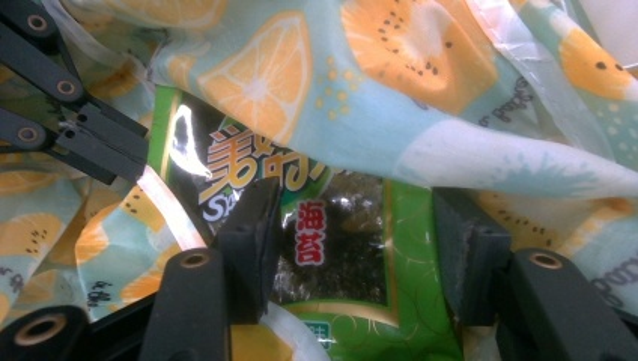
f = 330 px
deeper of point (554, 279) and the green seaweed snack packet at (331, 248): The green seaweed snack packet at (331, 248).
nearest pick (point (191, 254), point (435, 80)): Point (191, 254).
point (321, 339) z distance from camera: 4.2 inches.
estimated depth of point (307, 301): 4.3 inches.
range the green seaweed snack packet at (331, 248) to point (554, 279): 2.5 inches.
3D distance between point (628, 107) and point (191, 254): 4.6 inches.
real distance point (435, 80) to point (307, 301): 3.2 inches.
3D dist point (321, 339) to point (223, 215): 2.0 inches.
